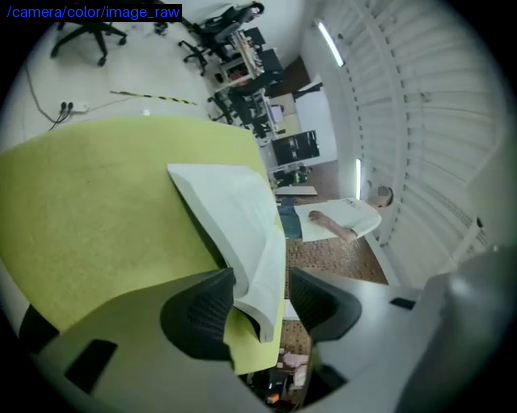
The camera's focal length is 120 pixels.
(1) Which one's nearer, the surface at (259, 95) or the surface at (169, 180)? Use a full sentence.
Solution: Between the surface at (259, 95) and the surface at (169, 180), the one that comes first in depth is the surface at (169, 180).
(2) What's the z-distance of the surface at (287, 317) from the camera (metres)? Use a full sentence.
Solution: The distance between the lens and the surface at (287, 317) is 1.60 meters.
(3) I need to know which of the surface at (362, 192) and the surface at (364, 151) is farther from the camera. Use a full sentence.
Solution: Comparing how far the surface at (362, 192) and the surface at (364, 151) are from the camera, the farther is the surface at (362, 192).
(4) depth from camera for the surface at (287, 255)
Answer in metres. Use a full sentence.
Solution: From the viewpoint of this photo, the surface at (287, 255) is 2.96 meters away.
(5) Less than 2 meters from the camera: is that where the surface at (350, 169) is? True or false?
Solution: false
